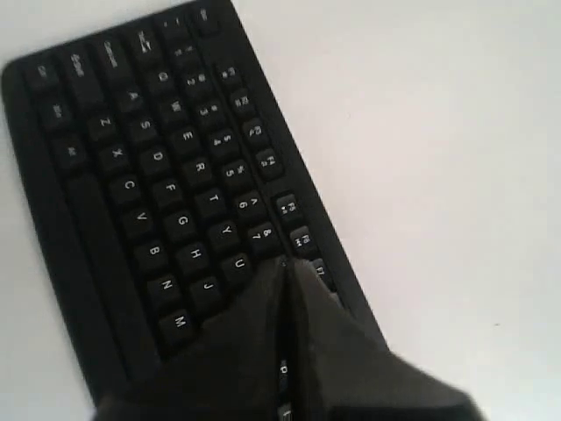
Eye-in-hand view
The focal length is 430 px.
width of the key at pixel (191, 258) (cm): 1.5
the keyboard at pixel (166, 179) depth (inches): 9.1
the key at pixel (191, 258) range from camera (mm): 223
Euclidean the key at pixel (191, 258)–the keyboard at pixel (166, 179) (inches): 1.7
